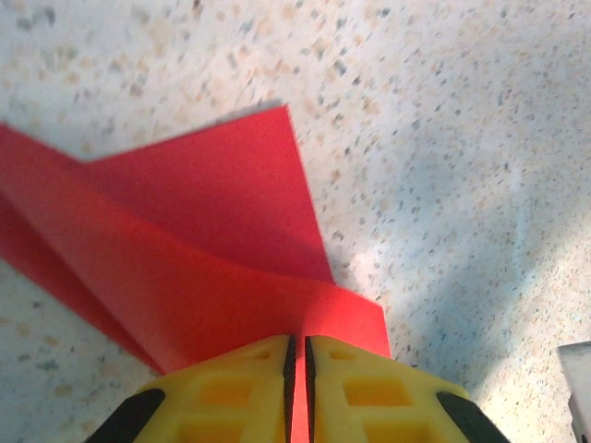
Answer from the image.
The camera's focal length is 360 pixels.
Q: What distance separates the folded red paper near (212, 231) from the camera? [inches]
A: 3.6
Q: What distance separates pixel (152, 265) from the camera? [inches]
A: 3.2
Q: What distance separates pixel (88, 252) from the camera? [inches]
A: 2.9
Q: What distance separates pixel (146, 319) from the camera? [inches]
A: 3.2
